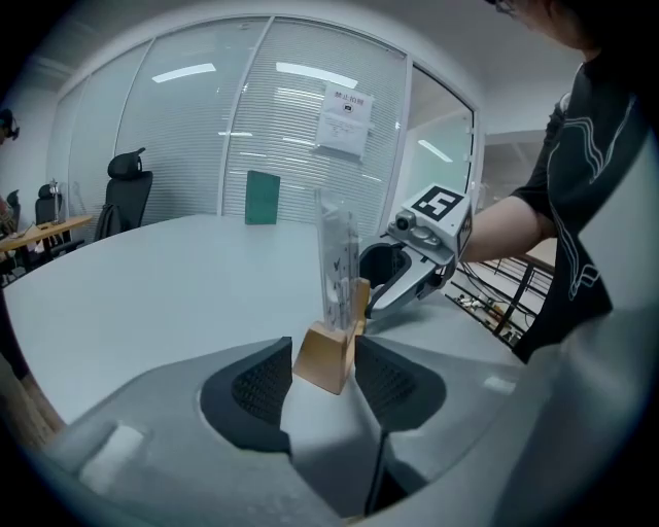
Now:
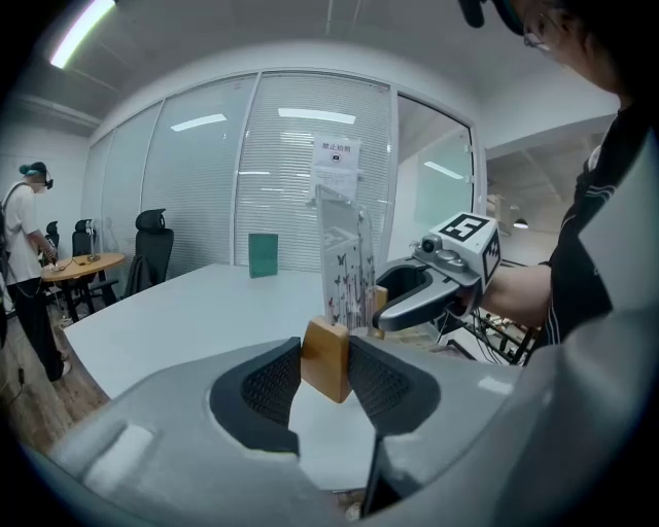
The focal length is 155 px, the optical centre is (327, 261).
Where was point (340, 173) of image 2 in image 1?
[351, 124]
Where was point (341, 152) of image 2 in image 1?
[353, 104]
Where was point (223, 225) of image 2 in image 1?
[212, 170]
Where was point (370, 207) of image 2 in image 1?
[377, 165]
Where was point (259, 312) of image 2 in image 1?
[274, 251]
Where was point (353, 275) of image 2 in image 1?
moved
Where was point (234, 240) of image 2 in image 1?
[223, 187]
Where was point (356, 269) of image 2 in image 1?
moved
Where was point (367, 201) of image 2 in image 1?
[374, 158]
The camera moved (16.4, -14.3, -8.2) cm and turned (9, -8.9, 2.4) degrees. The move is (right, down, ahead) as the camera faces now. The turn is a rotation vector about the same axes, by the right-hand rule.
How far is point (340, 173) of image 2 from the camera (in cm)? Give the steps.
Match in image 1: (351, 124)
Lens distortion: too large to triangulate
Depth ≈ 100.0 cm
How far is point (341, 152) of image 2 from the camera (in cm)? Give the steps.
Match in image 1: (353, 104)
Lens distortion: too large to triangulate
Depth ≈ 97.1 cm
